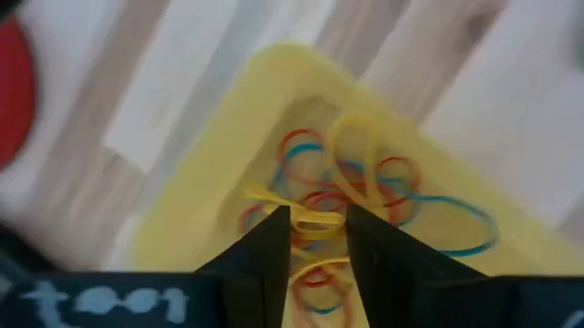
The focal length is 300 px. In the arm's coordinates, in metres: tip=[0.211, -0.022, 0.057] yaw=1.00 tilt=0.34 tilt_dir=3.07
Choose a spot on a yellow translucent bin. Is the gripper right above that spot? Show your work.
Yellow translucent bin: at (293, 92)
Where the gripper would land: (330, 192)
Offset right in the image ≈ -0.023 m
Offset up in the image ≈ 0.060 m
Image right, in the arm's axes = (cos(yaw), sin(yaw)) = (cos(1.00), sin(1.00)) = (0.540, 0.841)
Image up, in the arm's axes = (-sin(yaw), cos(yaw)) = (-0.841, 0.540)
Move = offset right * image right + offset up * image up = -0.023 * (0.540, 0.841) + 0.060 * (-0.841, 0.540) = (-0.063, 0.013) m
New position = tip + move = (0.211, -0.022) + (-0.063, 0.013) = (0.148, -0.009) m
Length of the move = sqrt((-0.063)^2 + 0.013^2) = 0.064 m
Lined up (within 0.02 m)? 0.064 >= 0.02, so no
